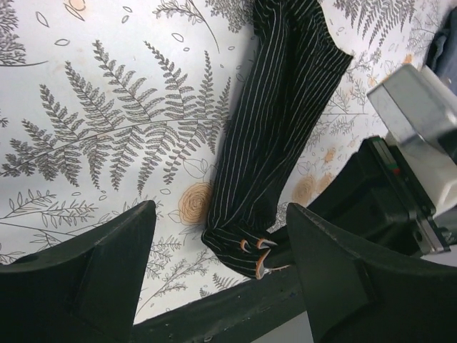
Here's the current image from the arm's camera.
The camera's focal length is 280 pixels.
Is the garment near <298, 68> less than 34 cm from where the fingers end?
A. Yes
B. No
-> A
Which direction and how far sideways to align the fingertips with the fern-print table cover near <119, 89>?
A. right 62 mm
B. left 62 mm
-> B
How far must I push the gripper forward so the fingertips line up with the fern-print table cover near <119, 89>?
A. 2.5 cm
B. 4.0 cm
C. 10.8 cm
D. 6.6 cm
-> D
